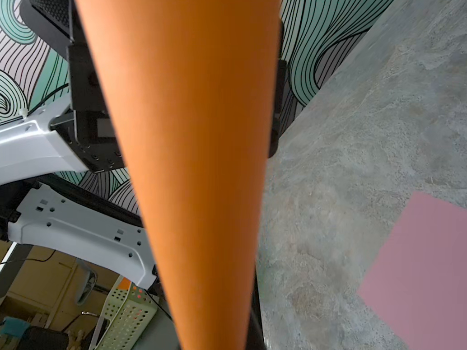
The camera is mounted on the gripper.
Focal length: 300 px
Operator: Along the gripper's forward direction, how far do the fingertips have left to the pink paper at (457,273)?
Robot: Around 11.6 cm forward.
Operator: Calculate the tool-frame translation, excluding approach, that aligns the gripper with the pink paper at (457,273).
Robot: Move the gripper 19.7 cm to the right and 11.5 cm down.
